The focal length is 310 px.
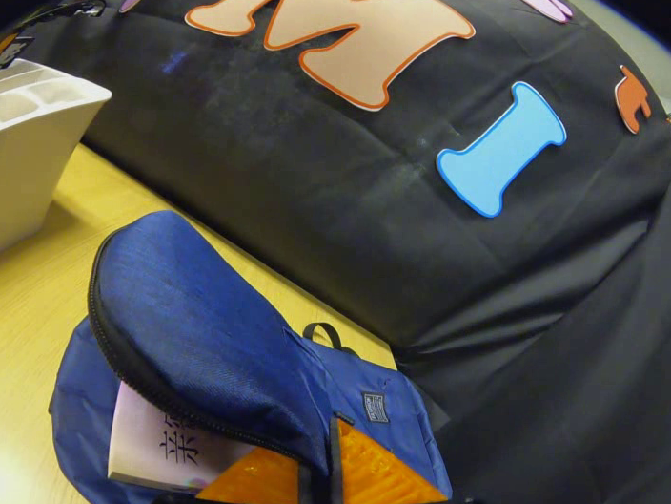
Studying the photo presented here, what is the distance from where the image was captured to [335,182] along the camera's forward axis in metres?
0.46

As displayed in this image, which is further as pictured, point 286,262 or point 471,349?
point 471,349

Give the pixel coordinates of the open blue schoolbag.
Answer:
(83, 400)

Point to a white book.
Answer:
(164, 443)

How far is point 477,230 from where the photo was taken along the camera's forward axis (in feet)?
1.65

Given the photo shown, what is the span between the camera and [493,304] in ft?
1.87

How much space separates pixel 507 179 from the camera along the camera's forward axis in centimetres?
46.5

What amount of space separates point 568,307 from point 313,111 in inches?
30.09

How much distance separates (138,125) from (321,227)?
1.253 feet

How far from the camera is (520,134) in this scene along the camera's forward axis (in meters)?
0.43

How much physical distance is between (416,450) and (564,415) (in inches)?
21.79

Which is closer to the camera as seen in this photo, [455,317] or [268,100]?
[268,100]

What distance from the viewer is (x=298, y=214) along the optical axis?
1.593 ft

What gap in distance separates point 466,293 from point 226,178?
0.49 meters

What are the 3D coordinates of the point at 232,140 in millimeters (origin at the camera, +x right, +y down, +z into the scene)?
(-156, -200, 427)

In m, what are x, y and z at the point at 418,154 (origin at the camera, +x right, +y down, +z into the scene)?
(0.129, -0.176, 0.446)

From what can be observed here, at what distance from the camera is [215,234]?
1.645 feet

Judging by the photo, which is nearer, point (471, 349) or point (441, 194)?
point (441, 194)

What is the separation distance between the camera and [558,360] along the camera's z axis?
582 mm
